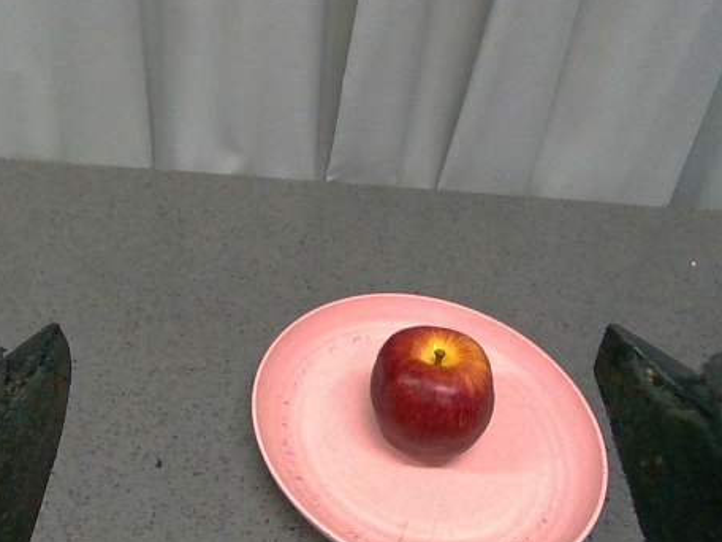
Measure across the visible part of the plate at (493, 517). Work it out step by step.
True size ≈ 22.2 cm
Opposite edges: (264, 357), (594, 522)
Size in pixels = √((594 − 264)² + (522 − 357)²) = 369 px
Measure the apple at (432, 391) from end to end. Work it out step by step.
True size ≈ 8.5 cm
Opposite edges: (432, 325), (432, 463)
Size in pixels = 463 − 325 = 138 px
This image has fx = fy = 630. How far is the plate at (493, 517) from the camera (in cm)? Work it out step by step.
Distance from the camera = focal length × true size / size in pixels = 630 × 22.2 / 369 = 37.9 cm
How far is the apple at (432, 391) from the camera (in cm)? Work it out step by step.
Distance from the camera = focal length × true size / size in pixels = 630 × 8.5 / 138 = 38.8 cm
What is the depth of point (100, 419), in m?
0.431
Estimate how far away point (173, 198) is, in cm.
68.2
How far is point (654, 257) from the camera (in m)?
0.635
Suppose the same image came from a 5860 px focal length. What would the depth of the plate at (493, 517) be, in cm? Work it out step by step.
Distance from the camera = focal length × true size / size in pixels = 5860 × 22.2 / 369 = 352.6 cm
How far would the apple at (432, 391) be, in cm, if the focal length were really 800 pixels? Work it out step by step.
Distance from the camera = focal length × true size / size in pixels = 800 × 8.5 / 138 = 49.3 cm
